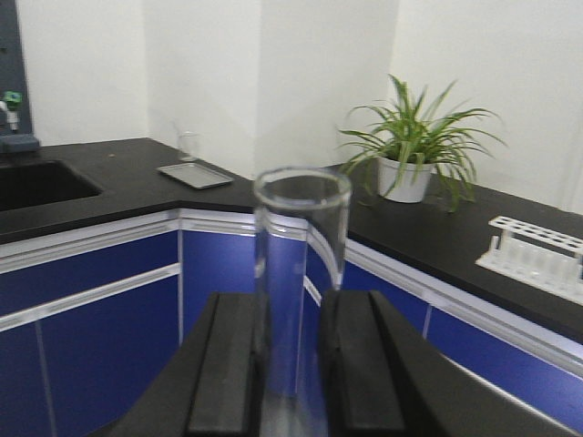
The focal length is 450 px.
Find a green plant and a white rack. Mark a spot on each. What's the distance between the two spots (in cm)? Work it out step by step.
Green plant: at (410, 136), depth ≈ 136.4 cm
White rack: at (541, 268), depth ≈ 97.2 cm
Difference across the image ≈ 38.5 cm
Depth difference = 136.4 - 97.2 = 39.2 cm
Straight-line distance = sqrt(difference across the image^2 + depth difference^2) = sqrt(38.5^2 + 39.2^2) = 54.9 cm
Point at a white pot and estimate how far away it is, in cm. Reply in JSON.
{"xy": [407, 193], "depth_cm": 136.9}
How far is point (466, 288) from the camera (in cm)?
94.7
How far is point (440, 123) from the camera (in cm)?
139.2
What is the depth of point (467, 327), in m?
0.988
